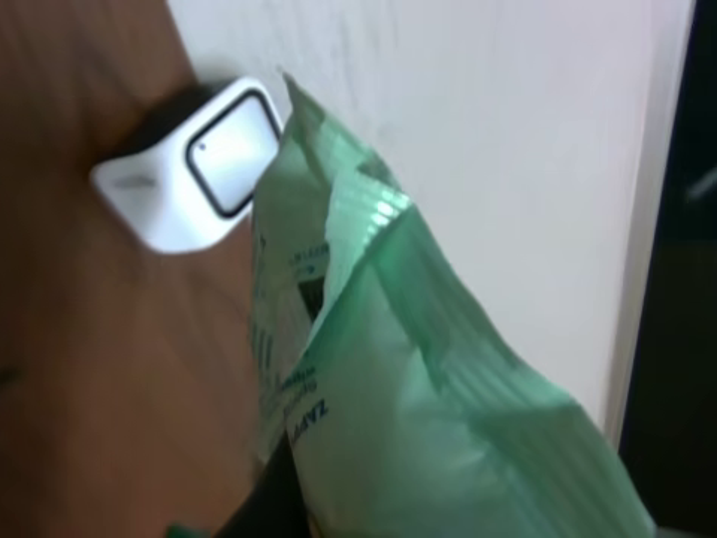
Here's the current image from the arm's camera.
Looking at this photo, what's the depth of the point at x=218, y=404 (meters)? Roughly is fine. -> 0.47 meters
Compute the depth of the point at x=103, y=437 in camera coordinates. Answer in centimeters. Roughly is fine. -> 34 centimeters
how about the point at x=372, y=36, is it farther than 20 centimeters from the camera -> yes
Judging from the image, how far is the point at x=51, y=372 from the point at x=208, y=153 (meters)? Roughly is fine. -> 0.17 meters
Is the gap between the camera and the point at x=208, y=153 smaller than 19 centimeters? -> no
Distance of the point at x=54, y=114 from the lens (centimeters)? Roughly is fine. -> 30 centimeters
